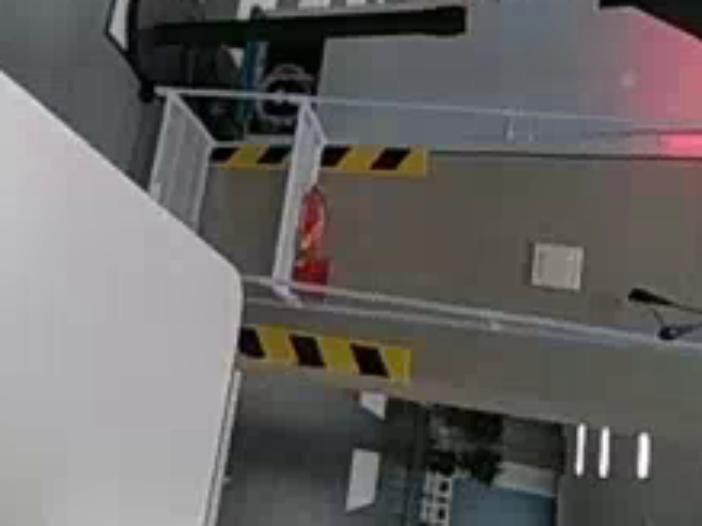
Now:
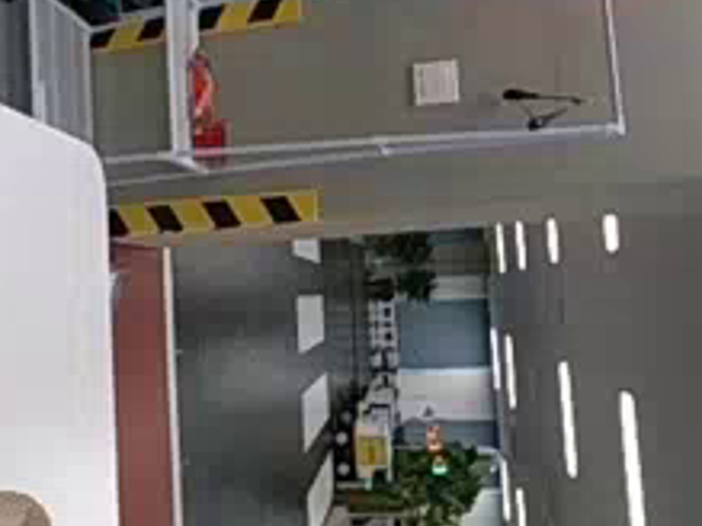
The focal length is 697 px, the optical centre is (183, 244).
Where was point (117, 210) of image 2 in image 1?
hidden
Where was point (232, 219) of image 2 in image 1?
[316, 359]
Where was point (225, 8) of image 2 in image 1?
[350, 150]
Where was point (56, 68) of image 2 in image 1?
[174, 174]
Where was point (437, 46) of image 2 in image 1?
[566, 230]
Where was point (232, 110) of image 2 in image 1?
[338, 249]
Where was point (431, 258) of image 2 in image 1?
[500, 440]
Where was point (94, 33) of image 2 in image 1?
[217, 148]
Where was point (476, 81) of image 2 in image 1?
[601, 274]
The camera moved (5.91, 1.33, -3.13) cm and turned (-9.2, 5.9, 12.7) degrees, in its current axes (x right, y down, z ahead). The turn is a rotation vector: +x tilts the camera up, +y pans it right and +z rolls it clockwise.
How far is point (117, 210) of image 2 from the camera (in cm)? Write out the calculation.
Same point in image 1: hidden, so can't triangulate
Depth: about 231.1 cm
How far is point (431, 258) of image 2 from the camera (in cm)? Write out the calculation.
Same point in image 1: (500, 440)
Lens distortion: small
Corrected for the turn = (500, 440) rotated by (9.2, -5.9, -12.7) degrees = (432, 257)
Disparity in x = 432 - 431 = 1 px, too small to triangulate
Depth: about 1317.6 cm
